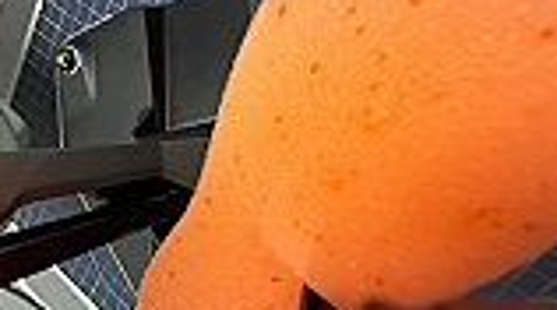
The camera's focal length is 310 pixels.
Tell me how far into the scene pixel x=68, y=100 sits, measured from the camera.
Close to 0.576 metres.

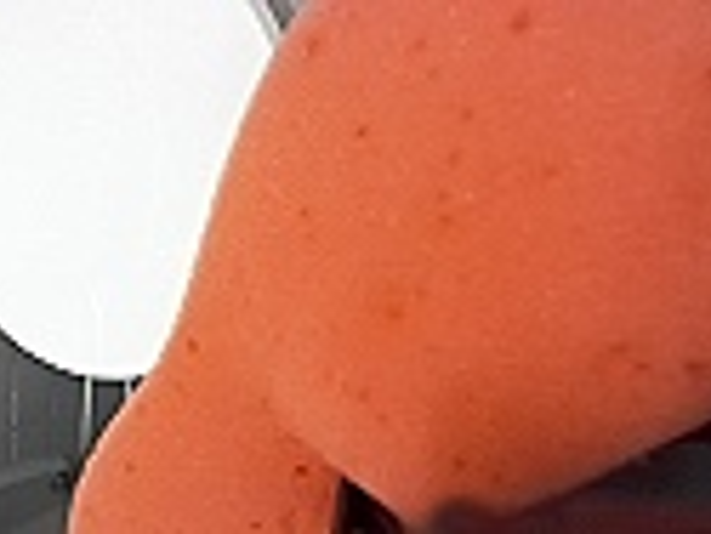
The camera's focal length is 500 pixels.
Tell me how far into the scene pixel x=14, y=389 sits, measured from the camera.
Close to 0.909 metres.

